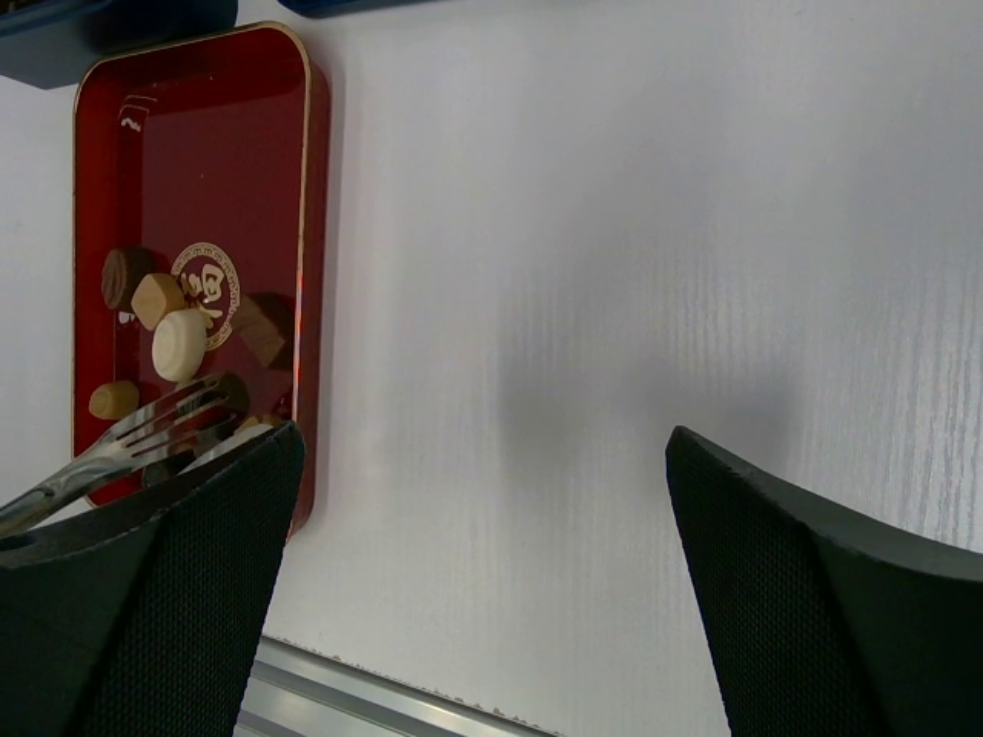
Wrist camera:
What's the sideways correction so the jaws line up with the red tray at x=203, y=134? (in meters)
=> Left by 0.144 metres.
Operator check: the chocolate at x=128, y=264 left or right of TCP?
=> Left.
How far in front of the tool tip does the red tray sit along the tool axis, ignoring sideways offset? (in meters)
=> 0.199 metres.
